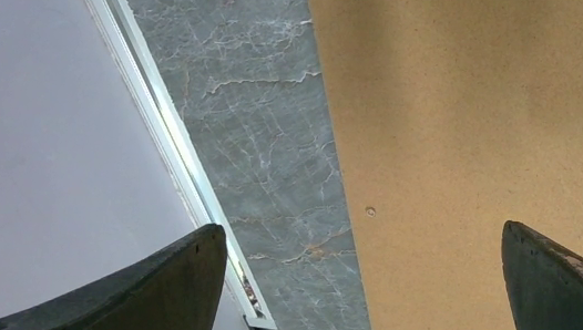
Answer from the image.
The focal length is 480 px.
nearest to cam (the spot at pixel [190, 329]|the spot at pixel [184, 43])	The spot at pixel [190, 329]
viewer distance to the spot at pixel [80, 70]	31.3 cm
direct distance the spot at pixel [190, 329]–the spot at pixel [231, 199]	15.3 cm
camera-nearest of the spot at pixel [21, 102] and the spot at pixel [349, 229]	The spot at pixel [349, 229]
the spot at pixel [231, 199] depth estimate	27.4 cm
the spot at pixel [249, 124] depth	23.8 cm
